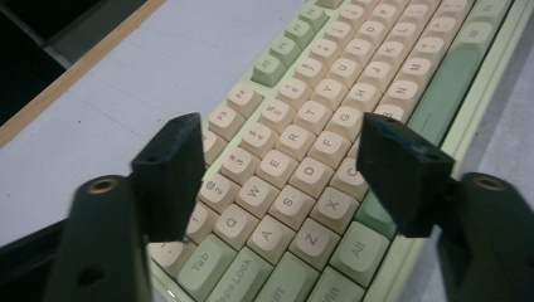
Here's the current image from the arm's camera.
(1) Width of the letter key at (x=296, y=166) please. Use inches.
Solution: 0.6 inches
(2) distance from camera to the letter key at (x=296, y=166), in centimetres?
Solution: 14.7 centimetres
